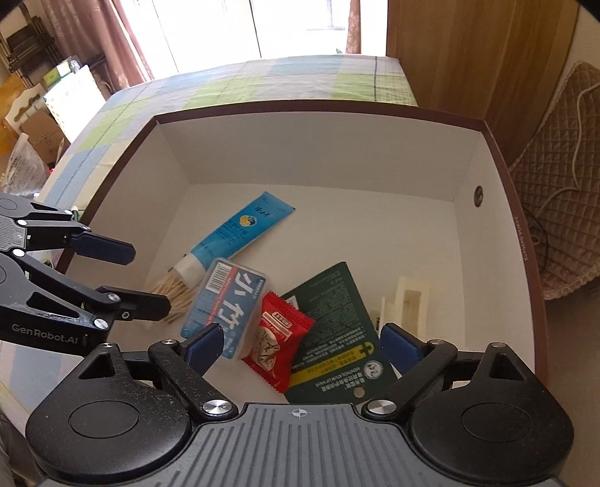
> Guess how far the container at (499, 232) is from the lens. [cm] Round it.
17 cm
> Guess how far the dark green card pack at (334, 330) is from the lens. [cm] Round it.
21 cm
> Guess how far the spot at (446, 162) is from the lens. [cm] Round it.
24 cm
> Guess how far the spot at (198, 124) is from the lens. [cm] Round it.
26 cm
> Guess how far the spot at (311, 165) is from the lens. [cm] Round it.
29 cm
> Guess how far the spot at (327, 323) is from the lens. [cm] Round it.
21 cm
